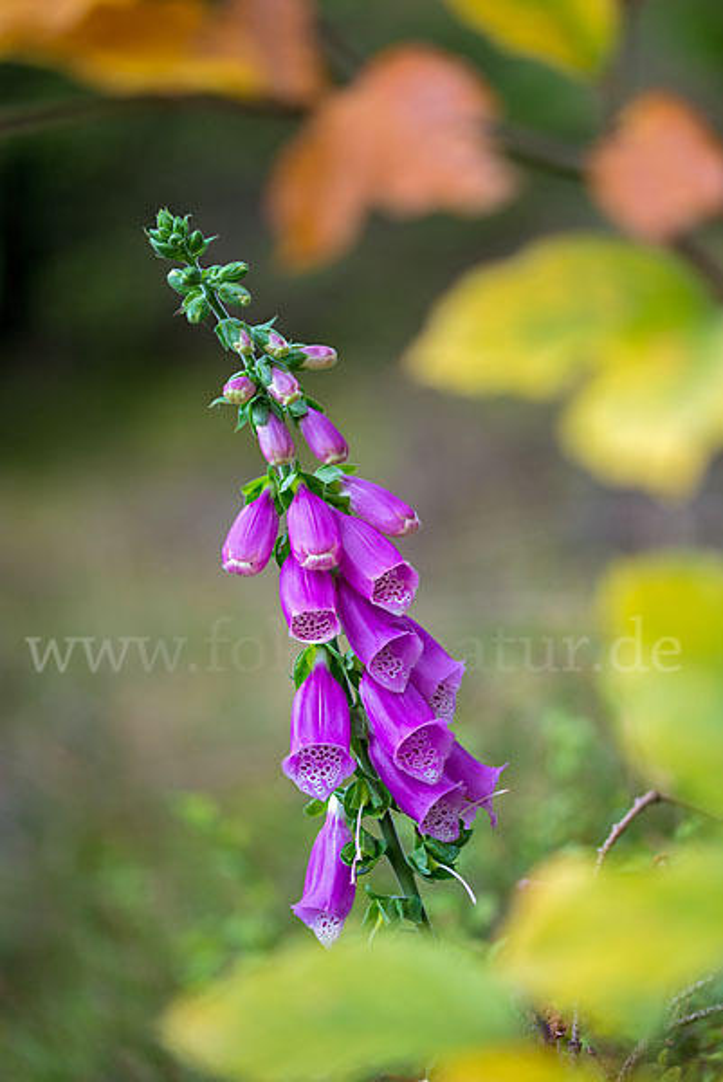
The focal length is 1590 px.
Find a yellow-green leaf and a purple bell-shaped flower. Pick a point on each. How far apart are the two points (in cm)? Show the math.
Yellow-green leaf: pixel (341, 1010), depth ≈ 29.4 cm
Purple bell-shaped flower: pixel (320, 734), depth ≈ 50.8 cm
Gap across the image ≈ 2.7 cm
Depth gap = 50.8 − 29.4 = 21.4 cm
Total distance = √(gap across the image² + depth gap²) = √(2.7² + 21.4²) = 21.6 cm
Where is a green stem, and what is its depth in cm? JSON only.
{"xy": [402, 866], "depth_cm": 49.7}
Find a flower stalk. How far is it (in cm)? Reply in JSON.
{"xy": [332, 599], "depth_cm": 51.2}
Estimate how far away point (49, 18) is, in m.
0.48
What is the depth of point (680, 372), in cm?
39.0
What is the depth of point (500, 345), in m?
0.40
